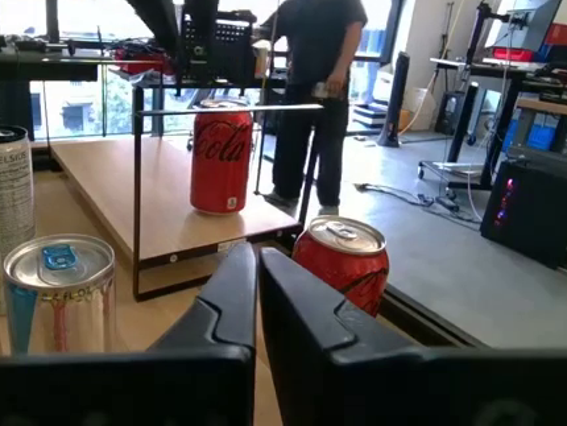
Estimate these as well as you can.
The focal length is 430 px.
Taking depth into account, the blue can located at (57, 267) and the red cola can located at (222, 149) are 28.0 cm apart.
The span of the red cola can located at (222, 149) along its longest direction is 11.5 cm.
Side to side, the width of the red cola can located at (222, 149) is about 6.3 cm.
